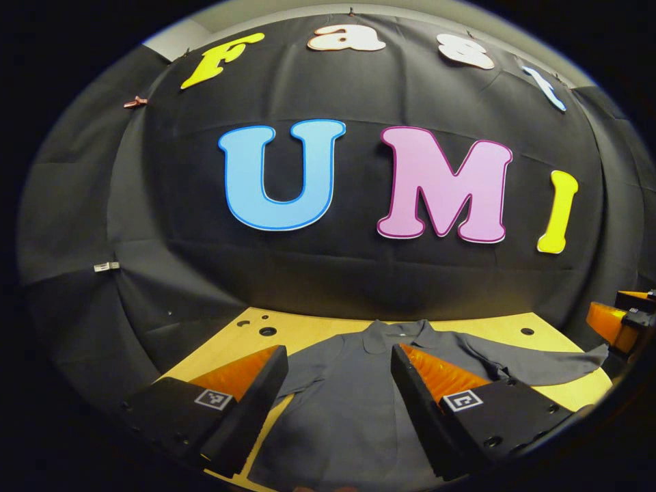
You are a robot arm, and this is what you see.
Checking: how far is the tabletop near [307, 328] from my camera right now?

59.7 cm

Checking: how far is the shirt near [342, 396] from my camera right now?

32.7 cm

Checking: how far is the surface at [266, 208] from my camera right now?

54.1 cm

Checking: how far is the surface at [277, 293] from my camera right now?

65.7 cm

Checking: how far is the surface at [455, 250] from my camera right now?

49.0 cm

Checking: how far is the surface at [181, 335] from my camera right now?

62.2 cm

